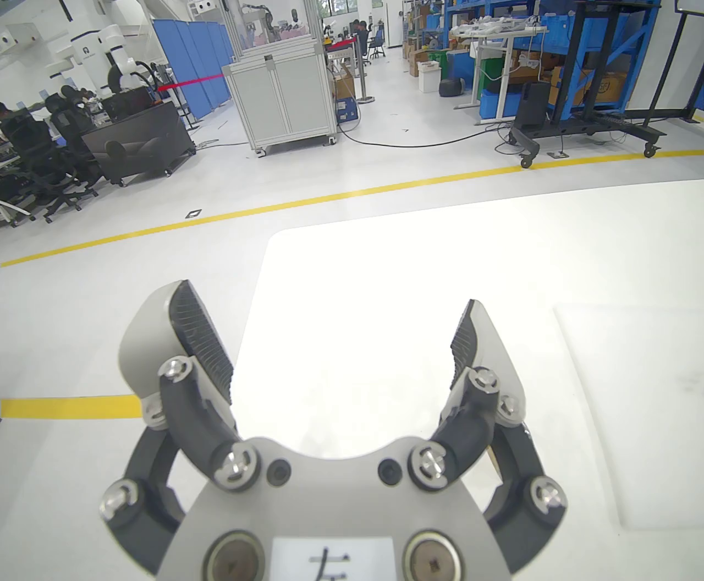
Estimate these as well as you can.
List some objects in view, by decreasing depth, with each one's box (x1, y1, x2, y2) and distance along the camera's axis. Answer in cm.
- black office chair: [369, 24, 386, 58], 582.7 cm
- blue plastic bin: [426, 14, 441, 30], 409.6 cm
- cardboard box: [409, 49, 428, 77], 407.6 cm
- blue folding partition: [153, 19, 213, 119], 376.1 cm
- green plastic bin: [427, 51, 448, 80], 351.6 cm
- blue plastic bin: [448, 50, 475, 88], 325.3 cm
- blue plastic bin: [336, 97, 359, 123], 315.7 cm
- cardboard box: [334, 63, 356, 101], 302.5 cm
- blue plastic bin: [479, 89, 521, 119], 245.4 cm
- white metal cabinet: [223, 0, 337, 157], 242.6 cm
- black office chair: [45, 94, 103, 187], 242.3 cm
- green plastic bin: [479, 57, 504, 95], 240.5 cm
- cardboard box: [549, 67, 627, 105], 196.1 cm
- blue plastic bin: [514, 14, 630, 54], 186.1 cm

